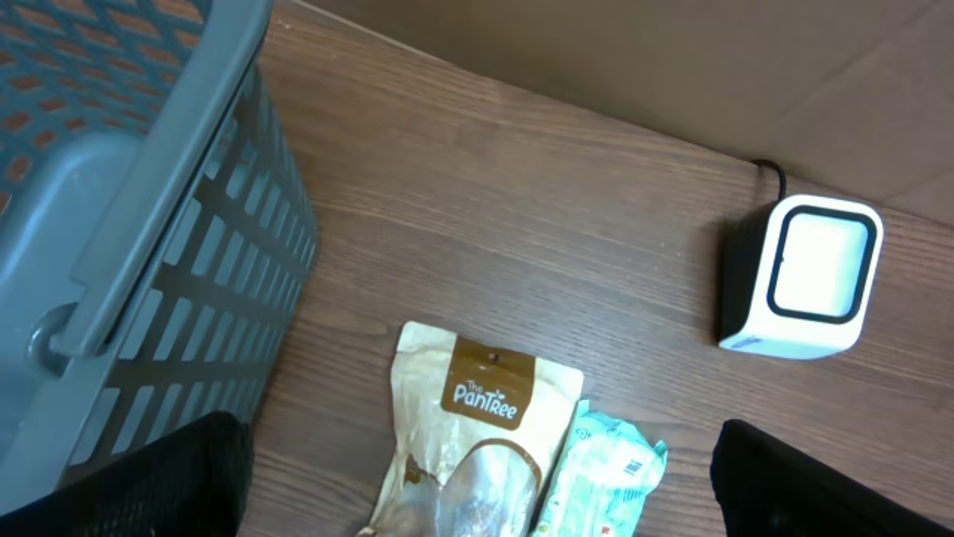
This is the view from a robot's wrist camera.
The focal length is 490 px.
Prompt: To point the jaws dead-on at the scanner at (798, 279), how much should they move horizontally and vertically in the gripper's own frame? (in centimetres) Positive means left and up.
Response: (-24.0, -9.3)

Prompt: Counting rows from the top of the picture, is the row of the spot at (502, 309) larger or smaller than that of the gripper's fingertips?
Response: Smaller.

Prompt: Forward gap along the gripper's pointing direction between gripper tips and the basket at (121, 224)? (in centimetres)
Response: 5.3

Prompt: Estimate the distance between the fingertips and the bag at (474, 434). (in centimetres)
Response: 28.0

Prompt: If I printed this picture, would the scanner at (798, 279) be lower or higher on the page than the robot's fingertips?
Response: Higher.

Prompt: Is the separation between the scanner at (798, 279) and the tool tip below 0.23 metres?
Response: Nope.

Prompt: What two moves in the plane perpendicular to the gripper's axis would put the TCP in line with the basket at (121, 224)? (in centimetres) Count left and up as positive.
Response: (9.7, 2.5)

